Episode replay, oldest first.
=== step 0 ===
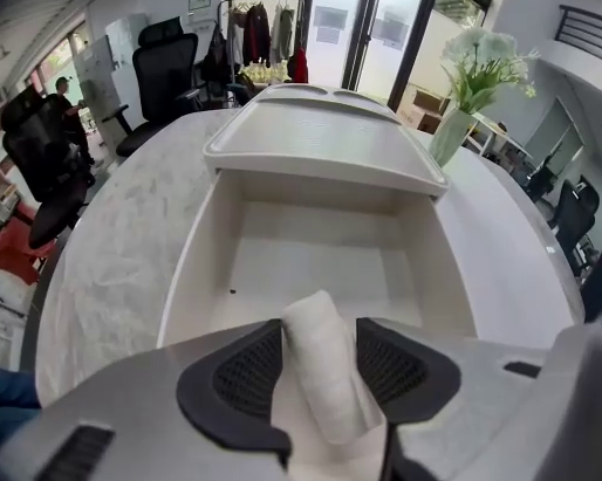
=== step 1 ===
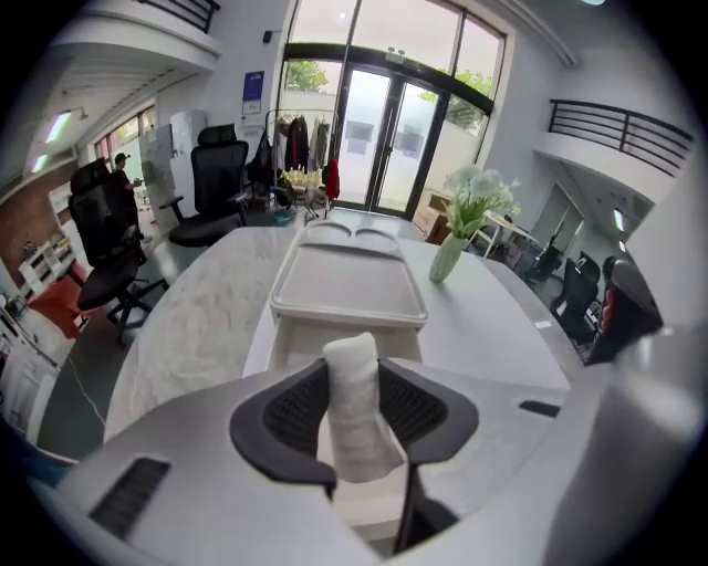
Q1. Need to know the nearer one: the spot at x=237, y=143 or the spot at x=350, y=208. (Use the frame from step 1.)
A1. the spot at x=237, y=143

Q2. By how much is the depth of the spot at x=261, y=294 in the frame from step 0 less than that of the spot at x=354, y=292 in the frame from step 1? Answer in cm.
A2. 8.0cm

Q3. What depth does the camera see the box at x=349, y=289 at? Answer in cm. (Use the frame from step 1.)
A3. approx. 22.1cm

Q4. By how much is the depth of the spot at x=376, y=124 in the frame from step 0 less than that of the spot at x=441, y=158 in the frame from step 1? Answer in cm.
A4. 219.5cm

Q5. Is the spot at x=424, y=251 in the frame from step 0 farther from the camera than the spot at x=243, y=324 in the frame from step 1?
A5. nope

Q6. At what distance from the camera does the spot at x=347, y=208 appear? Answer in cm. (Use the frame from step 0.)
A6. approx. 18.2cm

